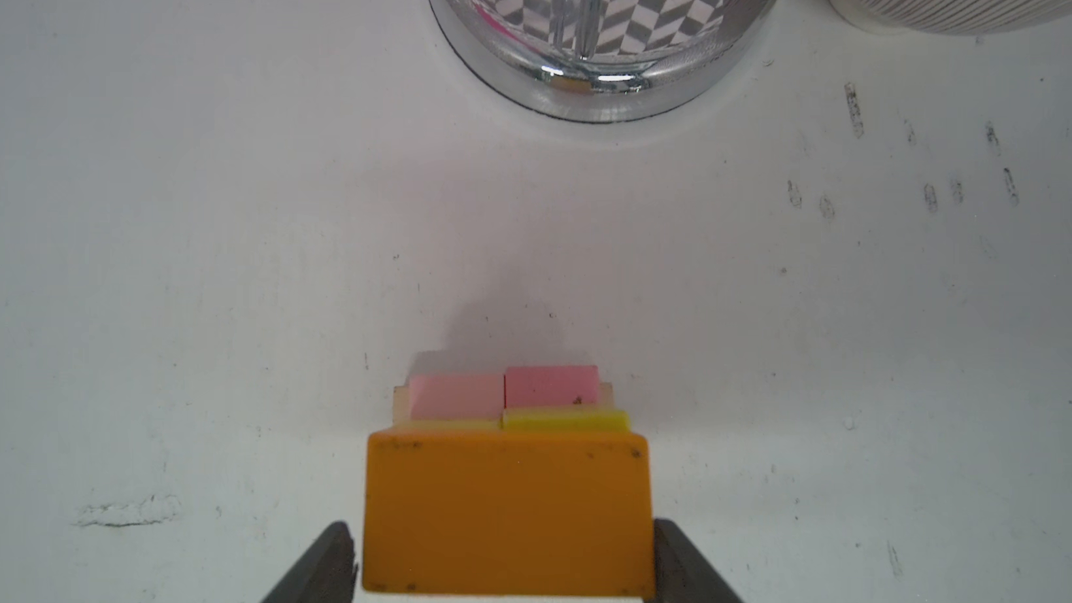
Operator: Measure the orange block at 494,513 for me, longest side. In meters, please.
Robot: 0.056 m
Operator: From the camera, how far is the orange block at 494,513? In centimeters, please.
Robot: 8.5 cm
